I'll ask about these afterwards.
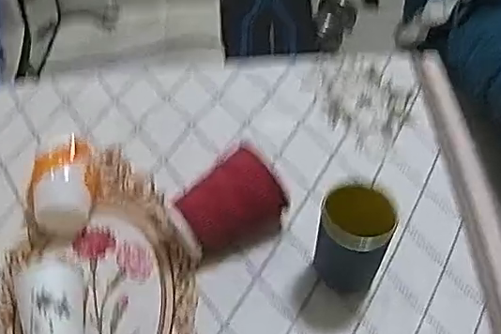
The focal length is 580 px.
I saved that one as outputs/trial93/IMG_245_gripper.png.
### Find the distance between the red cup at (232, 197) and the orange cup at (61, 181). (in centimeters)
18.7 cm.

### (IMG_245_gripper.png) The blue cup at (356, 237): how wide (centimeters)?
6.8 cm.

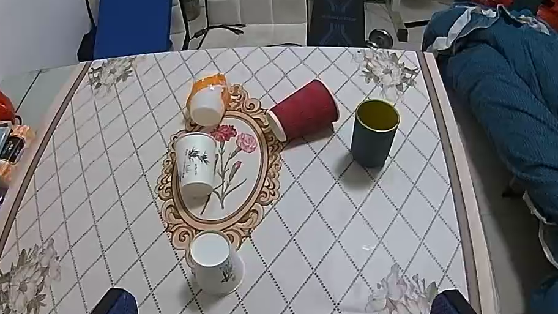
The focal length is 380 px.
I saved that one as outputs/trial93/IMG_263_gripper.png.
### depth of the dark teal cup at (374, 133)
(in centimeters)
58.0 cm.

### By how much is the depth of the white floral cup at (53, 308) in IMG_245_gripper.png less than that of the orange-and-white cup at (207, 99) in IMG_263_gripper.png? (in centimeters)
15.6 cm.

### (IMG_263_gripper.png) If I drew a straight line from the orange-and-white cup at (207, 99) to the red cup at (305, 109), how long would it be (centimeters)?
18.5 cm.

